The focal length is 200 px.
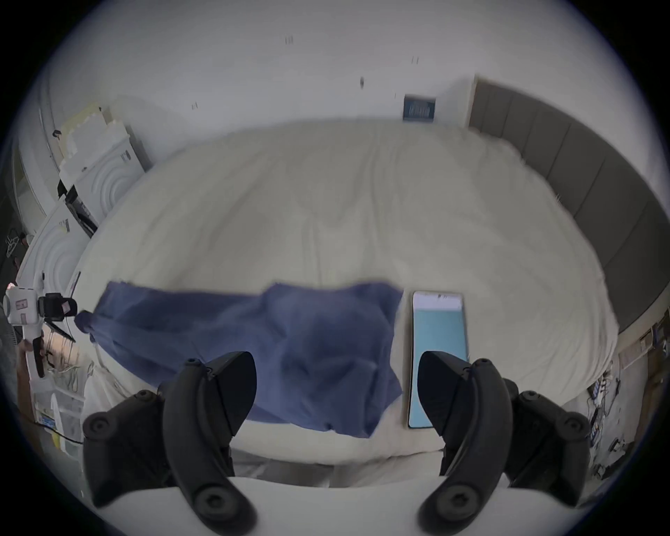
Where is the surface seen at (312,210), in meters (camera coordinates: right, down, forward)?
(-0.040, -0.106, 0.350)

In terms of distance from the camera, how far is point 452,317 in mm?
222

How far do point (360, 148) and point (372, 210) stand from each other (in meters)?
0.297

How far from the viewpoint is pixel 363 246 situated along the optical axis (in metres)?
0.295

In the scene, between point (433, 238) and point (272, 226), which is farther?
point (272, 226)

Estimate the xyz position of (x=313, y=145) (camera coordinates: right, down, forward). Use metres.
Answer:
(-0.065, -0.385, 0.542)

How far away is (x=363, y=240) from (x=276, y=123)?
40.49 inches

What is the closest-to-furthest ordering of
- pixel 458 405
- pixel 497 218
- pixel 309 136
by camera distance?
pixel 458 405 < pixel 497 218 < pixel 309 136

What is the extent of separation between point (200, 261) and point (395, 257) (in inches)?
12.94

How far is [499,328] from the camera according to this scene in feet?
0.668

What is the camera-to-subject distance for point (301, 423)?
15.8cm

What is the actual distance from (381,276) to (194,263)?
32.0 cm

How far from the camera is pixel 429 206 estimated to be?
338 mm

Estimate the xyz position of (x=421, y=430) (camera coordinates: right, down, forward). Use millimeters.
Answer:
(95, 179, 156)

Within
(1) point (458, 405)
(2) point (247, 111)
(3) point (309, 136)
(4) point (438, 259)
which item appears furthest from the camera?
(2) point (247, 111)

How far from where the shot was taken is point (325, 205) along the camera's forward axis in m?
0.355

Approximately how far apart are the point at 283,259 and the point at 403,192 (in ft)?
0.875

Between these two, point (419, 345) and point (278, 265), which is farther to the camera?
point (278, 265)

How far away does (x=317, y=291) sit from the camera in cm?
25.3

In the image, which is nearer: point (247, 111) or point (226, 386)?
point (226, 386)

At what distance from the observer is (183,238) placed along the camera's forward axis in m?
0.344

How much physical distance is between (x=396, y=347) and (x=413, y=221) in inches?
8.37

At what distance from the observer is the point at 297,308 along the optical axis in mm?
226
